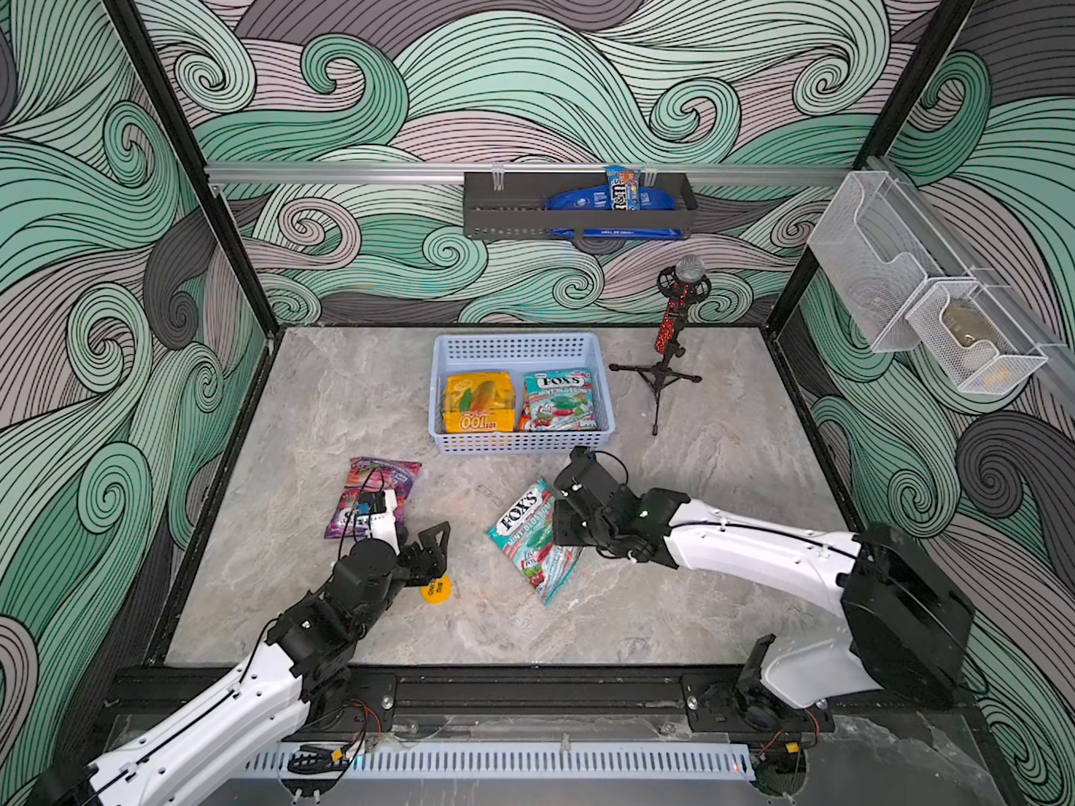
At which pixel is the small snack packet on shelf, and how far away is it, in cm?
(624, 181), 92.5 cm
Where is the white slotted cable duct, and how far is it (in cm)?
(723, 761), 70.5 cm
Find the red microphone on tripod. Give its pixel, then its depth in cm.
(687, 283), 96.0 cm
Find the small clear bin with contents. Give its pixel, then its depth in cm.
(981, 349), 64.7 cm
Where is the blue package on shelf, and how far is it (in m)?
(651, 198), 0.945 m
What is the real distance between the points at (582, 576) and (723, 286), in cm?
72.6
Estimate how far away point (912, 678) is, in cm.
43.1
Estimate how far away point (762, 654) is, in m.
0.660
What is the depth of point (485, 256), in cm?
114.6
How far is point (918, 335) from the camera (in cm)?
73.0
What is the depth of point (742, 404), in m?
1.097
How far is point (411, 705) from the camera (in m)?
0.759
